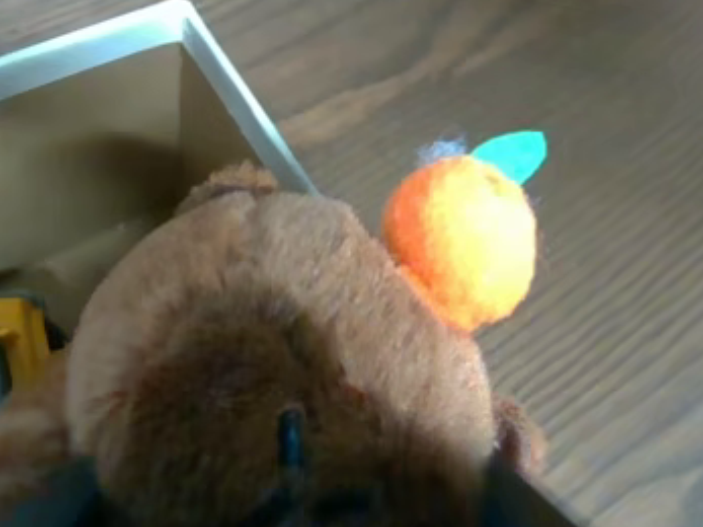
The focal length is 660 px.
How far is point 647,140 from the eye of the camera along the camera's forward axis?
30.8 cm

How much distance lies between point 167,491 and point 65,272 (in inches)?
6.71

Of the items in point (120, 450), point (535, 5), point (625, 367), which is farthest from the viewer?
point (535, 5)

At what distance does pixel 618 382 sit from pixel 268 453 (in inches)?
8.54

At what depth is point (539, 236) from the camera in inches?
10.85

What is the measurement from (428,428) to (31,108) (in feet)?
0.403

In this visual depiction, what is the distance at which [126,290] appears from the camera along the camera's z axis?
0.078 meters

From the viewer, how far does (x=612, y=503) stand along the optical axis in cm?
24.0

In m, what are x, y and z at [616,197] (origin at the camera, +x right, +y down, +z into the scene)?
(0.111, -0.028, 0.292)

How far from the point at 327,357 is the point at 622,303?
224 mm

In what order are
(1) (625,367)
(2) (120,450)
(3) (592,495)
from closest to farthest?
(2) (120,450) → (3) (592,495) → (1) (625,367)

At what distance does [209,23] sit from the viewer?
0.917 ft

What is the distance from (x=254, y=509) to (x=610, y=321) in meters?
0.226

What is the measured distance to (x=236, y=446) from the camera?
0.233 feet

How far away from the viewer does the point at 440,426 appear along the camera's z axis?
0.076 metres

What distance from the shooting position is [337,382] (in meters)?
0.075

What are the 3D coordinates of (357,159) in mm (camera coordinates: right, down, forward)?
(2, -43, 270)

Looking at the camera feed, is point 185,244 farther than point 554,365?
No

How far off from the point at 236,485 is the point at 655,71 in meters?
0.322

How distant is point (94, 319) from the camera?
0.078 m

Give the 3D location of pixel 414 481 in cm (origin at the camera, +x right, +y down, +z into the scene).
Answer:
(0.6, 2.4, 7.3)

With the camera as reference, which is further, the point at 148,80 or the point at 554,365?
the point at 554,365

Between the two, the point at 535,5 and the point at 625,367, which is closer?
the point at 625,367
